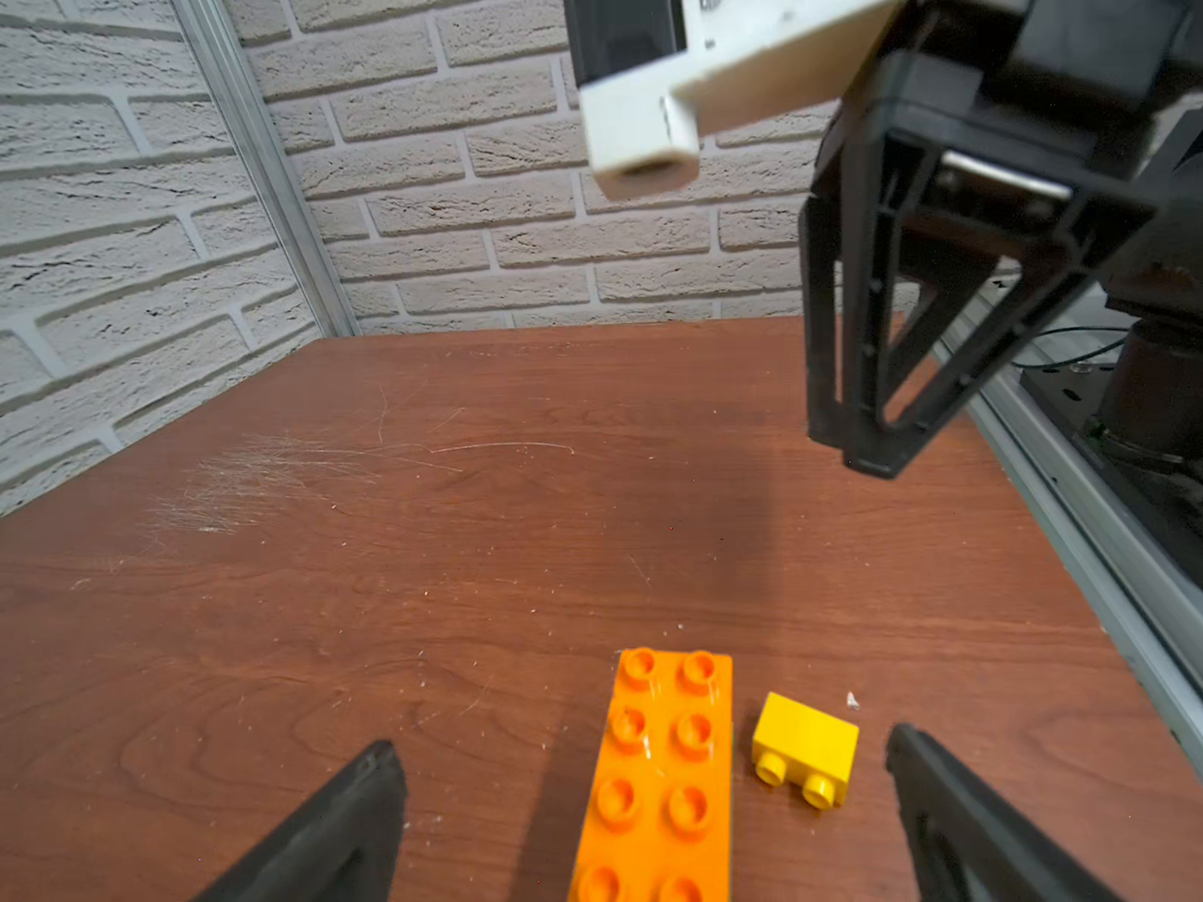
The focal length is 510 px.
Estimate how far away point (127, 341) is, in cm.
46.8
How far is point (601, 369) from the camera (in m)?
0.464
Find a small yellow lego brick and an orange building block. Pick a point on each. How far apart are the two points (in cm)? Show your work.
Small yellow lego brick: pixel (807, 743), depth ≈ 16.9 cm
Orange building block: pixel (656, 821), depth ≈ 11.0 cm
Gap across the image ≈ 5.3 cm
Depth gap = 16.9 - 11.0 = 5.9 cm
Total distance = √(gap across the image² + depth gap²) = √(5.3² + 5.9²) = 7.9 cm
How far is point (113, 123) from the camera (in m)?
0.460
